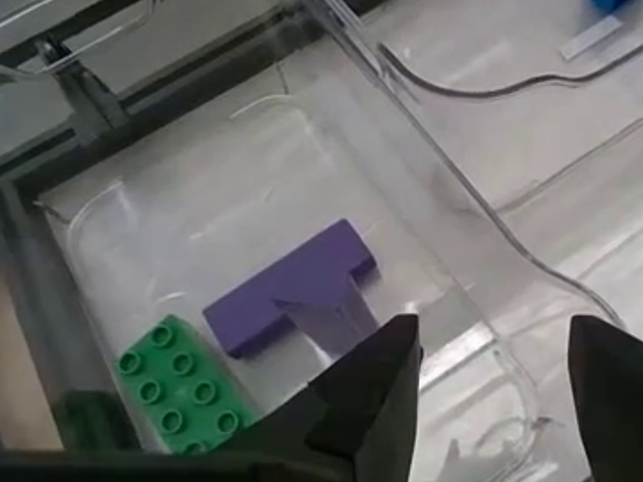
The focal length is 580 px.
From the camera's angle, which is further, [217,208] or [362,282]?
[217,208]

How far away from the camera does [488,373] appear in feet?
0.804

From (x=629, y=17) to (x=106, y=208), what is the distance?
0.301 metres

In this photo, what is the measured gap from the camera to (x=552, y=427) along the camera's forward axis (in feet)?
0.753

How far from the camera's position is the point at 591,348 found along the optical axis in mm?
84

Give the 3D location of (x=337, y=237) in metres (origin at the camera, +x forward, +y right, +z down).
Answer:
(0.265, 0.008, -0.002)

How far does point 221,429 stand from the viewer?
23.8 cm

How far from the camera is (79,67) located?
0.345 metres

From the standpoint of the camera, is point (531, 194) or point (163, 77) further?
point (163, 77)

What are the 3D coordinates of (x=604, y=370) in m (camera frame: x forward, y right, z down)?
(0.079, 0.041, 0.019)

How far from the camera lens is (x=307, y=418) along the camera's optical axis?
6.9 centimetres

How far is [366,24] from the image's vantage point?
336 mm

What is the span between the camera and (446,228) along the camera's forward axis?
277mm

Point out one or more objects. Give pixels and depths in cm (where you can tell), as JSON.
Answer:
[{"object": "green block", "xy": [178, 387], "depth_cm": 25.0}, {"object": "clear bin", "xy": [169, 223]}, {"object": "purple block", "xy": [285, 285], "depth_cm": 26.3}]

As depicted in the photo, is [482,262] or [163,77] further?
[163,77]

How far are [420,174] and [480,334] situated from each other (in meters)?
0.088

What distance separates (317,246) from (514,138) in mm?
116

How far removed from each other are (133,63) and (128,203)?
83 mm
